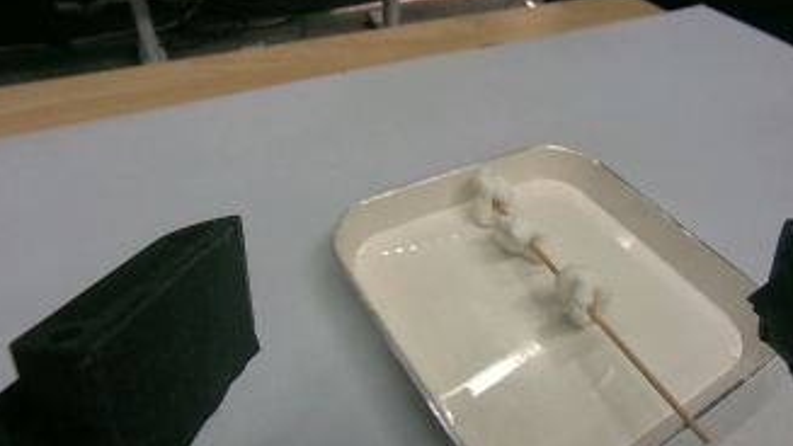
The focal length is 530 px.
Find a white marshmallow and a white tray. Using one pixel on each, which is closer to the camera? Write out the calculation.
White marshmallow: at (583, 292), depth ≈ 21.1 cm
White tray: at (554, 418), depth ≈ 19.0 cm
Depths: 19.0 < 21.1
Closer to the camera: white tray
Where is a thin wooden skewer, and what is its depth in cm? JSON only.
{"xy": [495, 204], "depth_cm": 27.1}
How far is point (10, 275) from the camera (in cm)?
21.2
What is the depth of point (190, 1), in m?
1.712
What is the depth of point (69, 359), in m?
0.055
